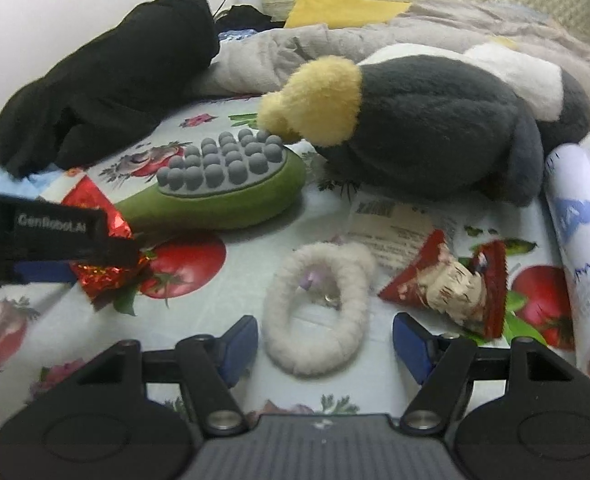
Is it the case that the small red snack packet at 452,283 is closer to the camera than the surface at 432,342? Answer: no
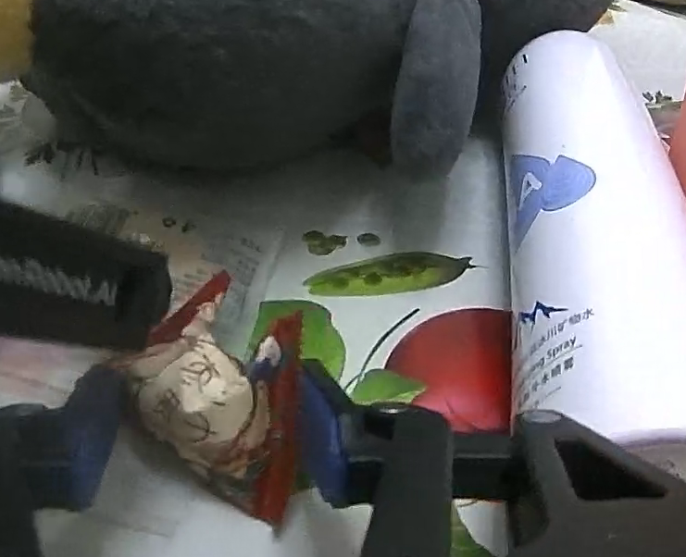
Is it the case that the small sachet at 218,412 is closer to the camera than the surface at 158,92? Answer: yes
